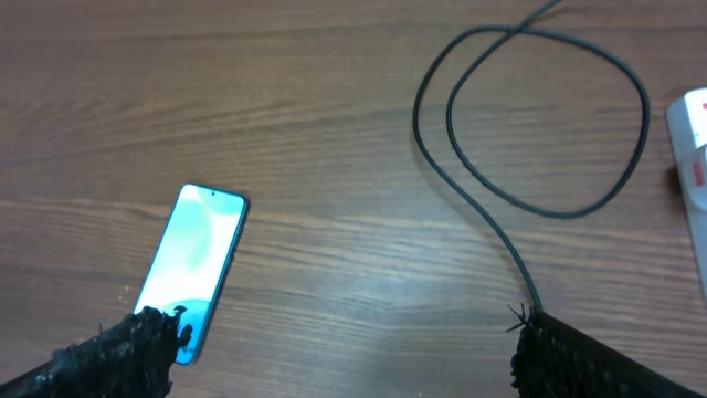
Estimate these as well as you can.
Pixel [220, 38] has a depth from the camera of 41.7 cm.
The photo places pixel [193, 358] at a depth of 31.7 cm.
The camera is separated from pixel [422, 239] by 31.7 cm.
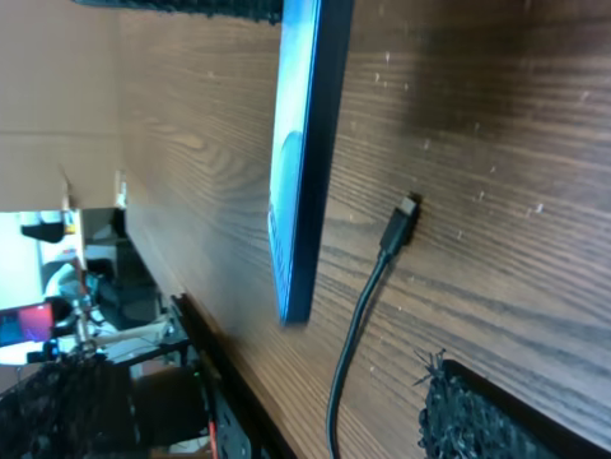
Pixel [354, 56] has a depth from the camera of 21.9 cm.
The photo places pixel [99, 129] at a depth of 78.0 cm.
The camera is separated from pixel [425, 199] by 19.2 cm.
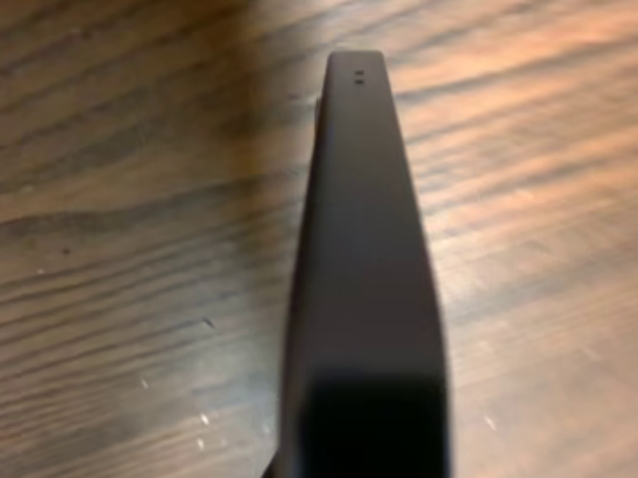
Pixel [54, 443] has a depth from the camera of 17.1 cm.
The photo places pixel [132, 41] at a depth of 11.7 cm.
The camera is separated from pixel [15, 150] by 12.5 cm.
